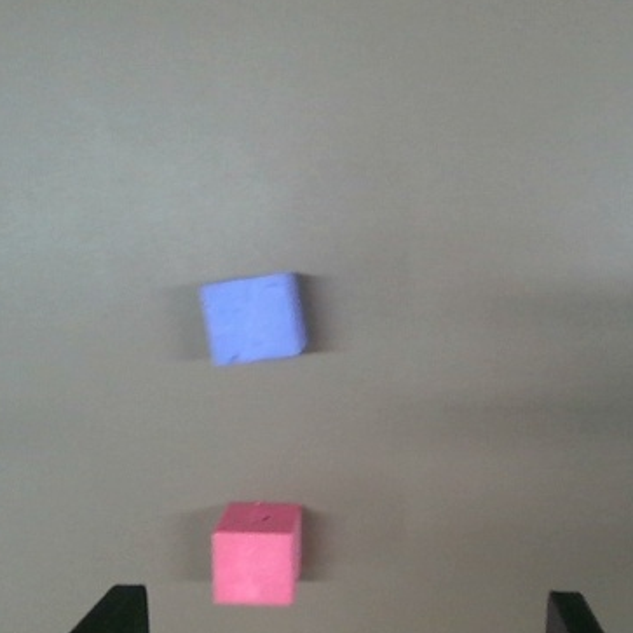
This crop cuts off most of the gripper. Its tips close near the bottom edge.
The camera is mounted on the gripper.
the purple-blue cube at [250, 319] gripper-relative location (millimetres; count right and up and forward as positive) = [-90, 72, 323]
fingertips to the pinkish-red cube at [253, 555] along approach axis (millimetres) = 341
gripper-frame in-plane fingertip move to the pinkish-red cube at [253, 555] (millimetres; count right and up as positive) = [-95, -106]
